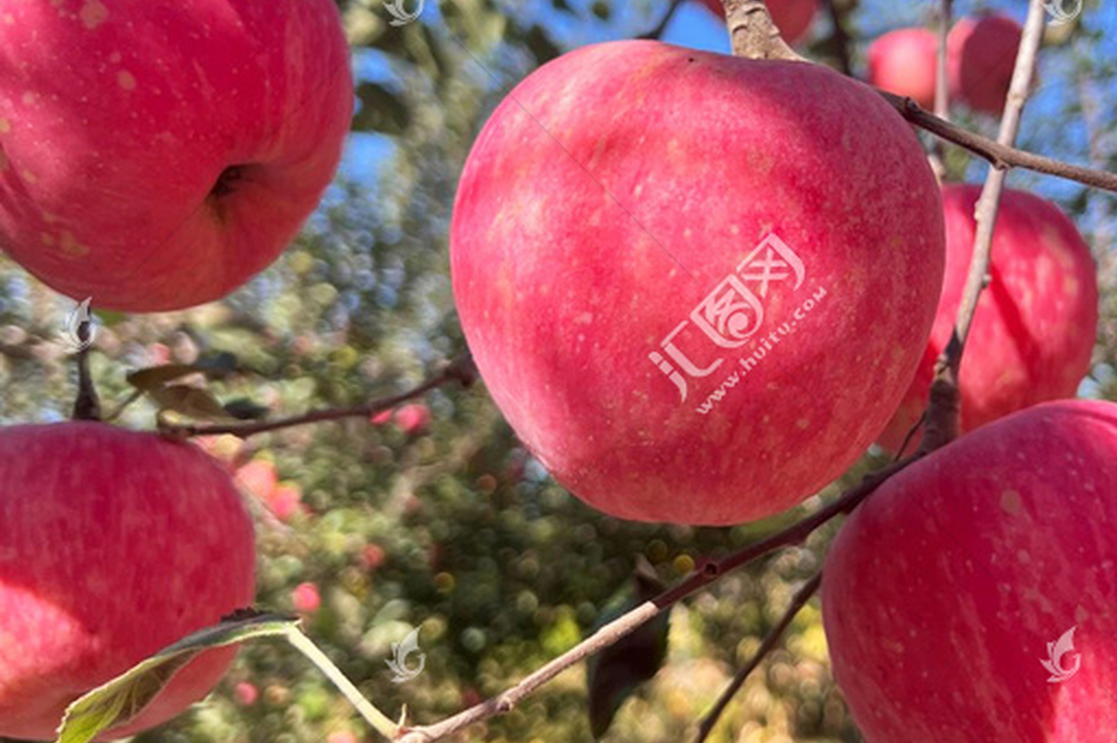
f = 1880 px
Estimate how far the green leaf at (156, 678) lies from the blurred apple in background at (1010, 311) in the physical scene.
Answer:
I'd say 23.7 cm.
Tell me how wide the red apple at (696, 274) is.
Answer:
About 8.4 cm.
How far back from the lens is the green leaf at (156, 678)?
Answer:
Looks like 34.3 cm.
